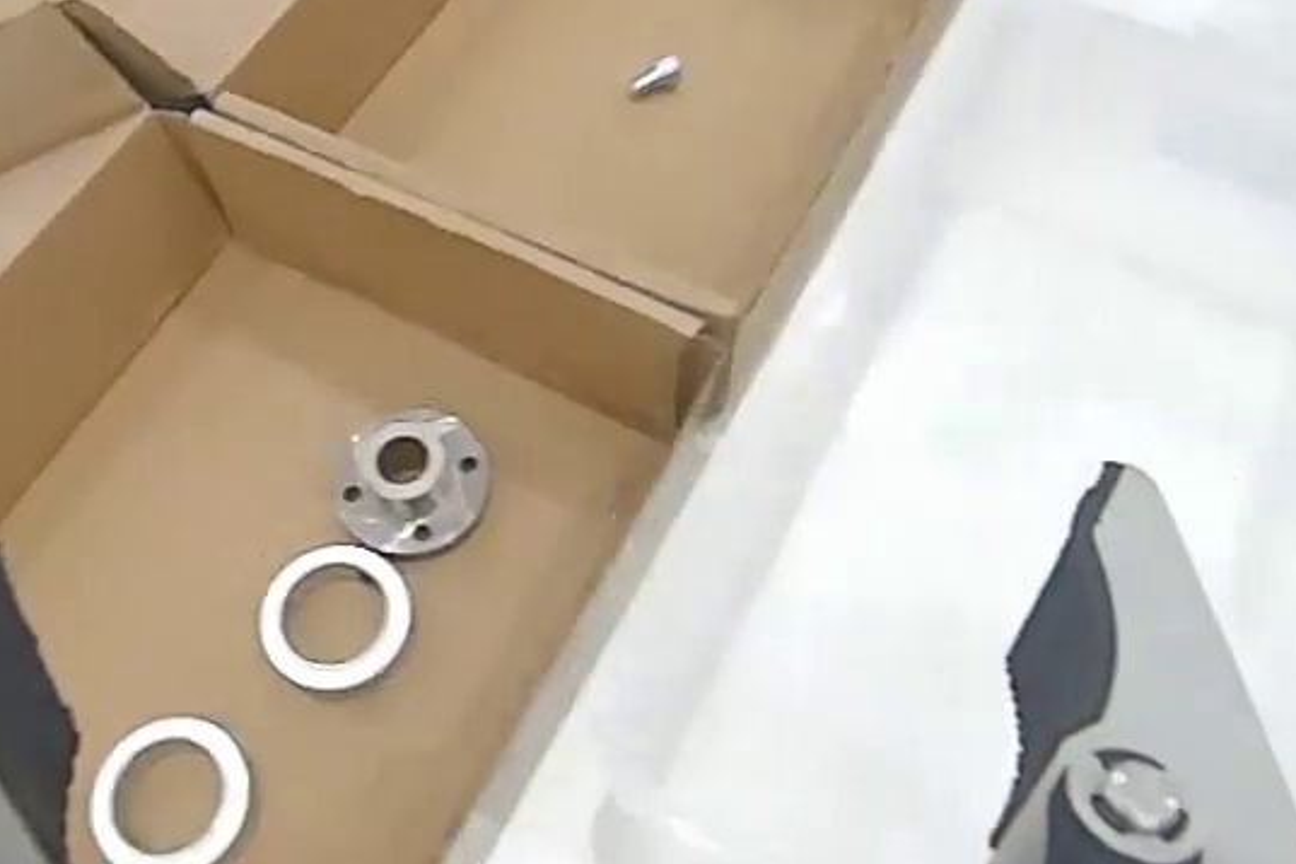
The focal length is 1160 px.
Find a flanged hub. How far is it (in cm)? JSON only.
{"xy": [416, 476], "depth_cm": 40.8}
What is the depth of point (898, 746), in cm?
35.7
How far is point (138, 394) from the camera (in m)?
0.441
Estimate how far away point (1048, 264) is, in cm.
43.8
